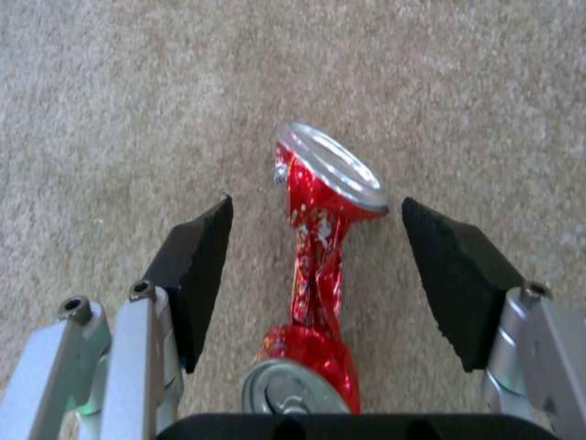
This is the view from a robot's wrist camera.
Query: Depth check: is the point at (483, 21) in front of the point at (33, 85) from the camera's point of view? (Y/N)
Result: Y
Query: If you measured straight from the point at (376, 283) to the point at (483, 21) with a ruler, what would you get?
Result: 117 mm
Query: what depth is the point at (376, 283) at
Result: 146 mm
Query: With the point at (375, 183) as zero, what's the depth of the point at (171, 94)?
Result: 52 mm
